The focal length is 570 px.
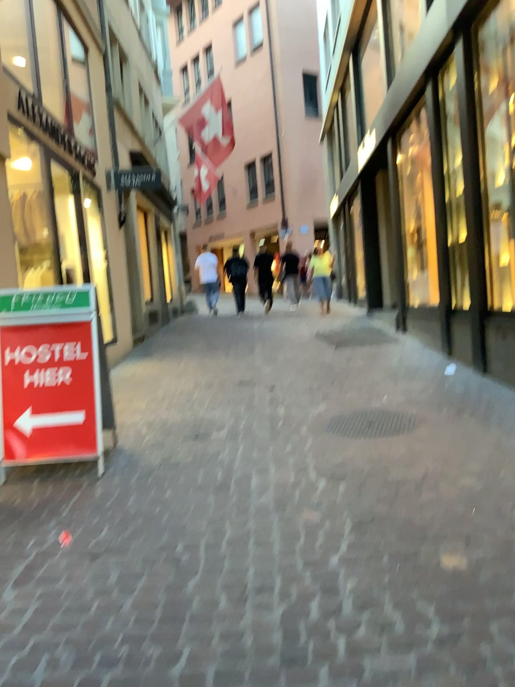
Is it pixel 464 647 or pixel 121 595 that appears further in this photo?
pixel 121 595

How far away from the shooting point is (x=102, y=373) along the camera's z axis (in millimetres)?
3951

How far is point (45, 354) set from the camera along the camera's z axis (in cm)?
357

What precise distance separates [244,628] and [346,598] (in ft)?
1.30

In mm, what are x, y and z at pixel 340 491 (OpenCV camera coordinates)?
(467, 859, 3160)

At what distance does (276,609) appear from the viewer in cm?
210

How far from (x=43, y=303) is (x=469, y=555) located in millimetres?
2873

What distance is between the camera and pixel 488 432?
12.7 ft

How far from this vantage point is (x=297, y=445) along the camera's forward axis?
4.06 meters

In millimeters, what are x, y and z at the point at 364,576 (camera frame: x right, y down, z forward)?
(428, 951, 2252)

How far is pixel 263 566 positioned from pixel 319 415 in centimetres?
241

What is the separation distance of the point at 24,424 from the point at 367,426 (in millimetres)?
2420

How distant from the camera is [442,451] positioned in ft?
11.8

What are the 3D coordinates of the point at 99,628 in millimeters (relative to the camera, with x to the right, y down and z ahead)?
(-563, 1047, 2045)

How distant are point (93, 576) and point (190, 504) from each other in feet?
2.66

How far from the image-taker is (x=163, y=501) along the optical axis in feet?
10.5

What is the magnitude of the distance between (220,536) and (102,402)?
1613 millimetres

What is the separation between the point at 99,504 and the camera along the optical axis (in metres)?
3.19

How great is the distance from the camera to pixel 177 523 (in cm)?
290
